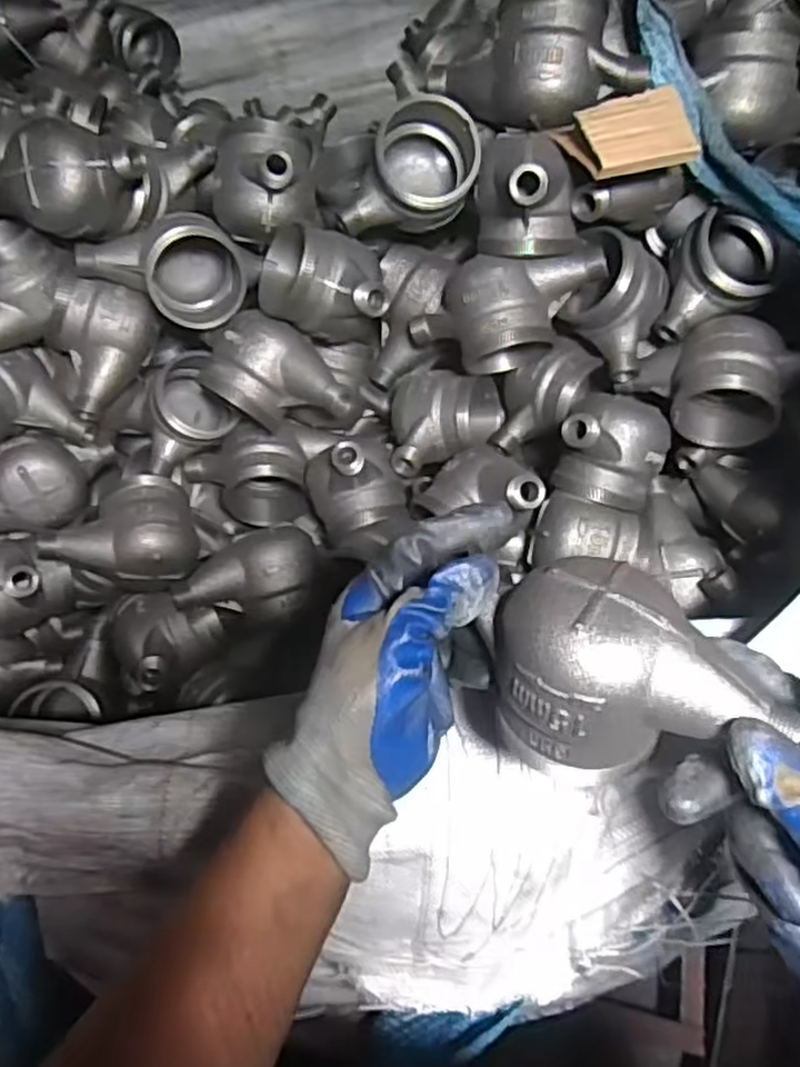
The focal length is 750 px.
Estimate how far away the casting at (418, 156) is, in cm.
59.5
